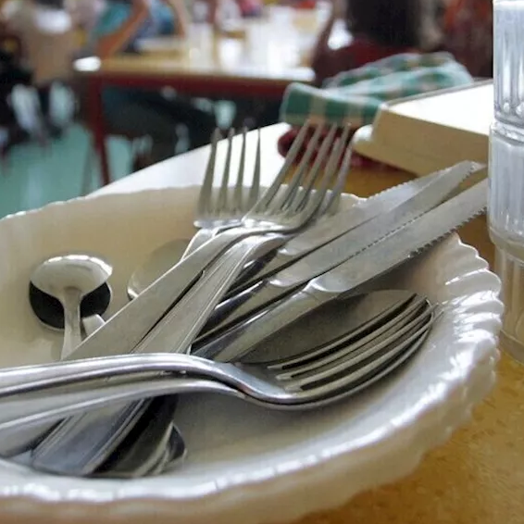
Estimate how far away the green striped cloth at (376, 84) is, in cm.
78.5
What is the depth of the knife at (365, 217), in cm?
42.3
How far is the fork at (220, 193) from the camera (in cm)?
50.1
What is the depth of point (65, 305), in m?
0.407
